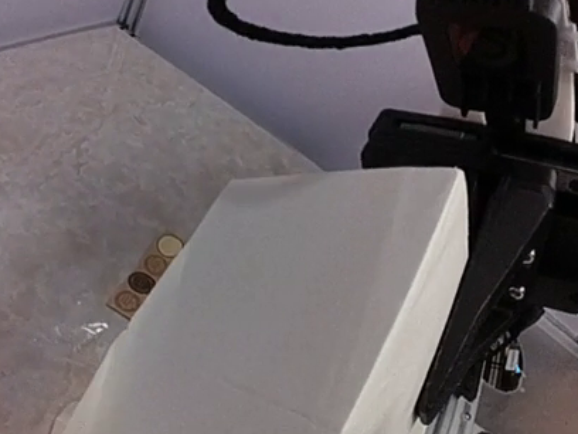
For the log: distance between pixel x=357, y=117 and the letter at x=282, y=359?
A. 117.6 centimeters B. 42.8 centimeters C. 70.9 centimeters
C. 70.9 centimeters
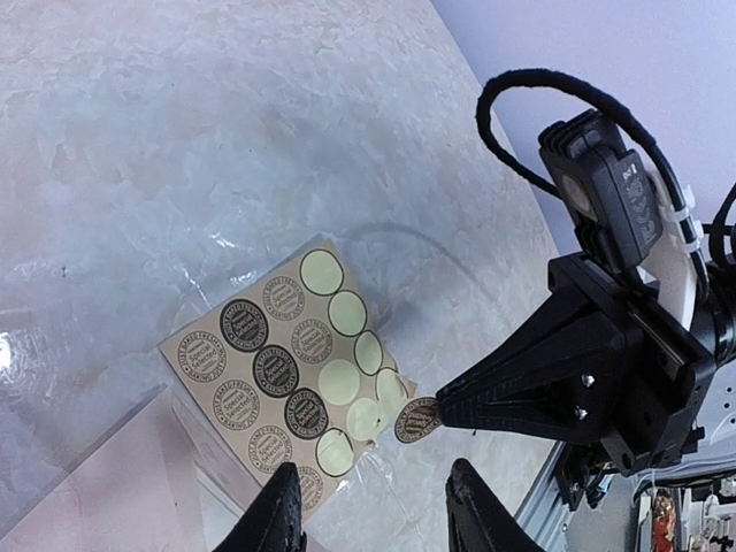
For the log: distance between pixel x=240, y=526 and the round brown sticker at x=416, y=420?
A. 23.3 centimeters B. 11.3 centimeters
B. 11.3 centimeters
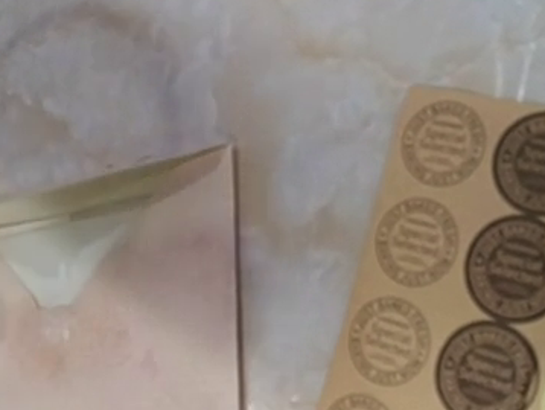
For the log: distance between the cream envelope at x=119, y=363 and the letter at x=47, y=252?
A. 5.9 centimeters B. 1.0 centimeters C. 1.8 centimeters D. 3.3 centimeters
A. 5.9 centimeters
